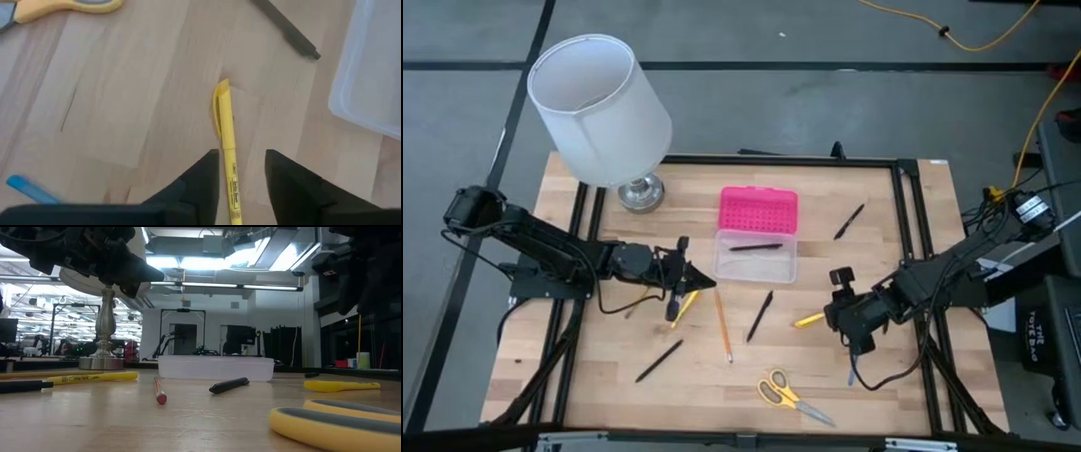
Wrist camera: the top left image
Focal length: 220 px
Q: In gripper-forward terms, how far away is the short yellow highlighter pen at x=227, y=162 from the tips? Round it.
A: Approx. 3 inches.
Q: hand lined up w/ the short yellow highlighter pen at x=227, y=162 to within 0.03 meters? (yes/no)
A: no
